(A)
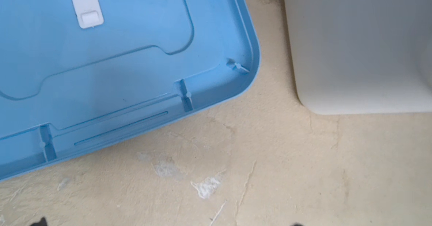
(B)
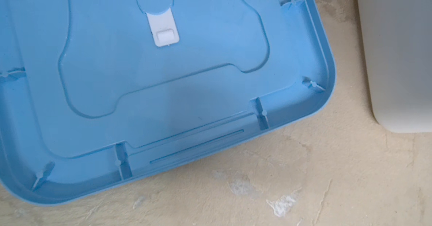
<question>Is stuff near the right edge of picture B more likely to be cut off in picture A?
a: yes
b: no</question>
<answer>b: no</answer>
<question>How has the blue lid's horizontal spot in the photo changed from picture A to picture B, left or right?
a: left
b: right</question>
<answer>b: right</answer>
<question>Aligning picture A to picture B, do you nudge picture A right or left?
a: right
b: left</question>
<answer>a: right</answer>
